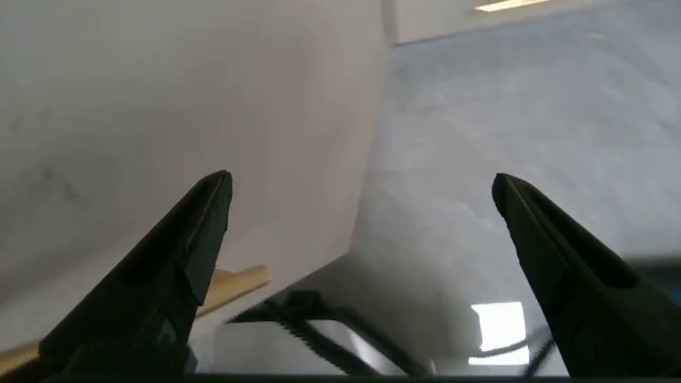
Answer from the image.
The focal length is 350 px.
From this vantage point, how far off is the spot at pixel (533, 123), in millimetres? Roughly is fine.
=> ~686 mm.
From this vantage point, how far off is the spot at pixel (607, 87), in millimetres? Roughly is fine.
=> ~654 mm.
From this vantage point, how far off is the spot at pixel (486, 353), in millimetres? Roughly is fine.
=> ~716 mm.
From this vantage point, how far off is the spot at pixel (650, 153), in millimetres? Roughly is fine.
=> ~627 mm.
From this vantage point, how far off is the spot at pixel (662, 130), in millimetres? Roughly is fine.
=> ~625 mm.
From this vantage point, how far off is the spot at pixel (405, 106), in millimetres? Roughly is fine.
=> ~742 mm.
